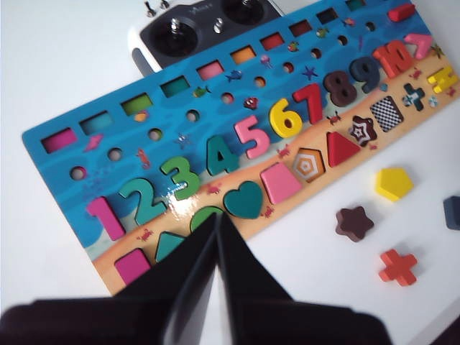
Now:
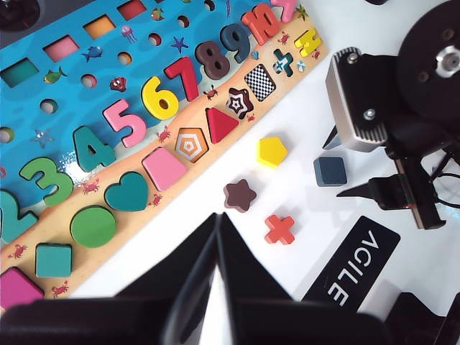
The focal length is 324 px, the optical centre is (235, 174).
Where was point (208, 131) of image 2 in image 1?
[326, 154]
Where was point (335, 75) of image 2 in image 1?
out of view
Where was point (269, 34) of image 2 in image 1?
[400, 69]
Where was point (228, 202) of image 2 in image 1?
[341, 227]
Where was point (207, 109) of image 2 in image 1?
[328, 133]
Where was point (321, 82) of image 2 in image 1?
[457, 119]
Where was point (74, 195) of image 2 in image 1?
[199, 194]
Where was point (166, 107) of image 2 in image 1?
[290, 126]
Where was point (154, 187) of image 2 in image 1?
[268, 200]
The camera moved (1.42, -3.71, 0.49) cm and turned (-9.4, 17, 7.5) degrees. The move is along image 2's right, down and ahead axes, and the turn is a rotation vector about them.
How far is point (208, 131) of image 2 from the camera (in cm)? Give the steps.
Same point in image 1: (326, 154)
Lens distortion: small
Corrected for the turn = (326, 154) rotated by (9.4, -17, -7.5) degrees = (222, 96)
Disparity in y = 96 − 131 = -35 px
Pixels from centre = 96 − 174 = -78 px
Depth = (focal length × move down − pixels from centre × move ahead) ÷ disparity = (324 × (-3.71) − (-78) × 0.49) ÷ (-35) = (-1202.04 − (-38.22)) ÷ (-35) = -1163.82 ÷ (-35) = 33.3 cm
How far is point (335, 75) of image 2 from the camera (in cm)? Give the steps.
Same point in image 1: out of view, so can't triangulate
Depth by eye ≈ 22.1 cm
